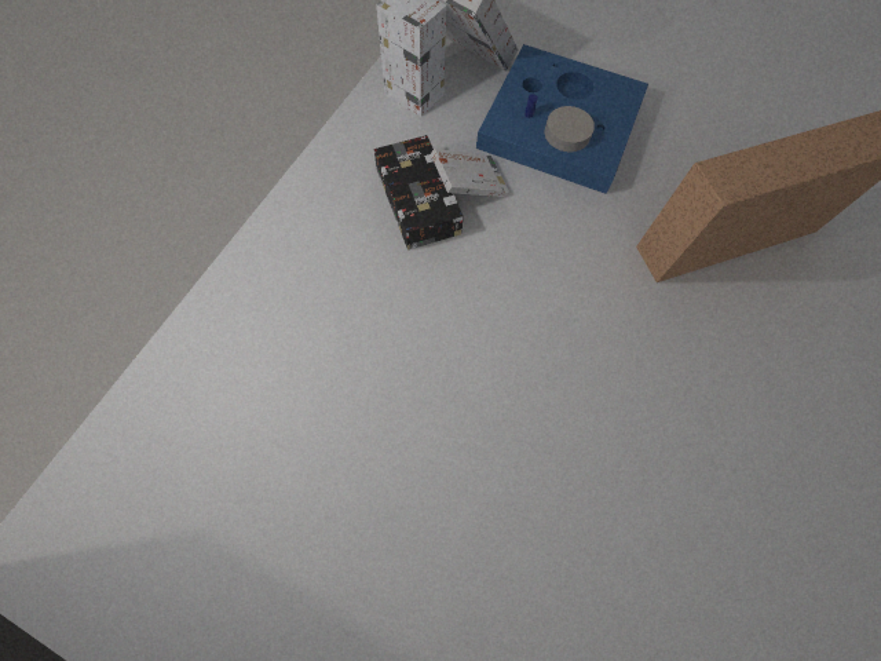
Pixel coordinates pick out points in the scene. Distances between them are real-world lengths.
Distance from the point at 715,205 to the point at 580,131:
7.9 inches
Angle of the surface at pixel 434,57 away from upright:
0 degrees
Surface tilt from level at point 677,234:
90 degrees
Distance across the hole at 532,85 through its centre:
1.0 inches
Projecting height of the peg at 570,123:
0.6 inches
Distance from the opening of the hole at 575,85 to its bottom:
0.6 inches
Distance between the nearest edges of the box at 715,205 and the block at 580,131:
3.0 inches
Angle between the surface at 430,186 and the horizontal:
0 degrees
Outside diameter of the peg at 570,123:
2.1 inches
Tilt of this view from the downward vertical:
23 degrees
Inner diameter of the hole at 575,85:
1.8 inches
